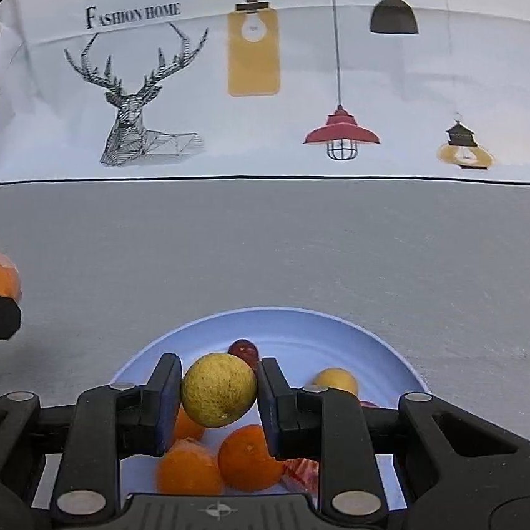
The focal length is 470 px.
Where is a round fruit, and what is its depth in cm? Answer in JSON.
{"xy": [218, 384], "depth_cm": 12.4}
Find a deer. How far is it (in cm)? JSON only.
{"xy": [128, 142], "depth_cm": 54.4}
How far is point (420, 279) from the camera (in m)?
0.34
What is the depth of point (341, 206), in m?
0.42
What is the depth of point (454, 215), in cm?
38.5
